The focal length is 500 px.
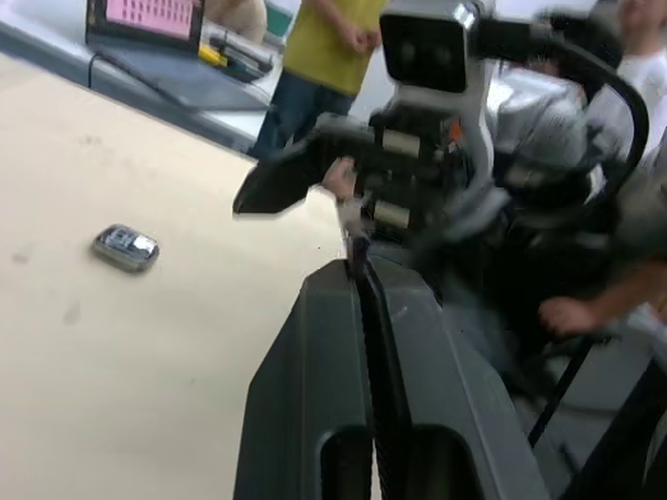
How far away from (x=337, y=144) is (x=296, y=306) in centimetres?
17.5

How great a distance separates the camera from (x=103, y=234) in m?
0.338

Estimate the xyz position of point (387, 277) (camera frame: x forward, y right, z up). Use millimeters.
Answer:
(82, 9, -4)

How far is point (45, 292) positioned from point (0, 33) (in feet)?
2.389

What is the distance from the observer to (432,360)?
0.067 m

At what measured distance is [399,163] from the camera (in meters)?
0.234

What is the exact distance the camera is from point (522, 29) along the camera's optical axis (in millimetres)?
203

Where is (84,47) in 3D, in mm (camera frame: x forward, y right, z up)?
(830, -425, 345)

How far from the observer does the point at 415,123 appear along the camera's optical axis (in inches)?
9.21

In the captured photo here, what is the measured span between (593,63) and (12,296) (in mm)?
308

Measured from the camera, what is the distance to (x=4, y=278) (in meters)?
0.277

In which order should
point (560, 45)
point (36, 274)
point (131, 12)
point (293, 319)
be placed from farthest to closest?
point (131, 12) → point (36, 274) → point (560, 45) → point (293, 319)

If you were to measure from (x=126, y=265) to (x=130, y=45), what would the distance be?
70.1 centimetres

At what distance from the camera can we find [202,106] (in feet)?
2.697

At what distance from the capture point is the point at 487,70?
225 mm

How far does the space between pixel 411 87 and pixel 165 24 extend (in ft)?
2.843

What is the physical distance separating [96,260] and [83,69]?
0.595m

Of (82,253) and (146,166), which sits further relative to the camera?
(146,166)

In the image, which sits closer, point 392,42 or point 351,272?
point 351,272

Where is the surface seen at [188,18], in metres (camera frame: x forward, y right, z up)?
(0.987, -0.294, 0.467)

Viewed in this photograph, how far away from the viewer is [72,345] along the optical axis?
26.2 cm

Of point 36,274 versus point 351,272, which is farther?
point 36,274

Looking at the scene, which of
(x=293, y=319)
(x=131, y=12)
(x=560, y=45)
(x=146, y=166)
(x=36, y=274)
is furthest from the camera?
(x=131, y=12)
